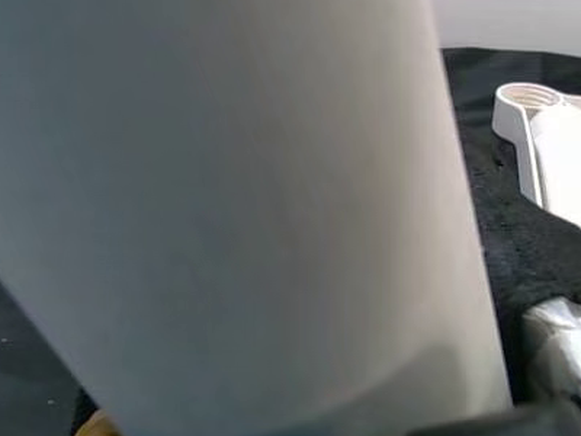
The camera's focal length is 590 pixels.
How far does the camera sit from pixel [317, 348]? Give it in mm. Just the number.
63
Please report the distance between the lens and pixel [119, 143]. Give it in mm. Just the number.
50
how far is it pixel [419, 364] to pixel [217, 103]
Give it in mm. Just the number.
39
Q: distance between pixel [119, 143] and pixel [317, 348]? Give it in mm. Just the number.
30
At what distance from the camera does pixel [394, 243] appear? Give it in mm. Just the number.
62
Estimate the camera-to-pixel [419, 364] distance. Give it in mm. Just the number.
69
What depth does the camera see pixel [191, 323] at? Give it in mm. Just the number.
59
